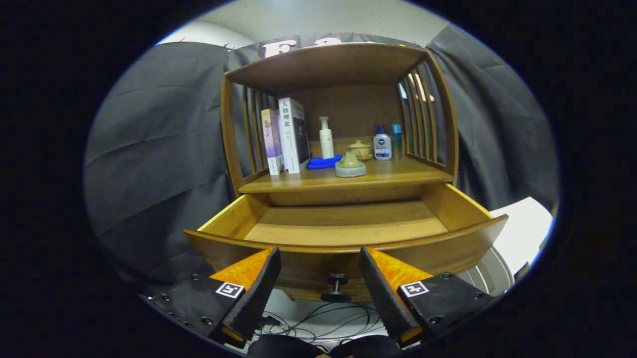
Input: Compute the depth of the small yellowish lidded cup seen at (x=360, y=149) in camera coordinates.
A: 52.4 cm
B: 106.2 cm
Output: A: 52.4 cm
Input: Please tell me the depth of the white pump bottle seen at (x=326, y=137) as seen from the camera.
A: 55.0 cm
B: 25.9 cm
Output: A: 55.0 cm
Input: How far is it from the wooden countertop seen at (x=398, y=174) over to the slim teal bottle seen at (x=396, y=141)?
A: 33.8 cm
B: 22.7 cm
C: 50.2 cm
D: 74.7 cm
Output: B: 22.7 cm
Input: Compute the norm of the vector from the white pump bottle seen at (x=326, y=137) to the folded blue cloth seen at (x=322, y=161).
A: 6.4 cm
B: 10.9 cm
Output: B: 10.9 cm
Input: How far from the small yellowish lidded cup seen at (x=360, y=149) is the surface at (x=292, y=259)?
A: 11.0 cm
B: 46.0 cm
C: 5.4 cm
D: 22.5 cm
Output: B: 46.0 cm
Input: Okay, the wooden countertop seen at (x=398, y=174) versus the folded blue cloth seen at (x=322, y=161): which one's closer to the camera?
A: the folded blue cloth
B: the wooden countertop
Output: B: the wooden countertop
Input: How far does the camera sit from the surface at (x=442, y=225)?
A: 58.9 cm
B: 29.6 cm
C: 117.4 cm
Output: B: 29.6 cm
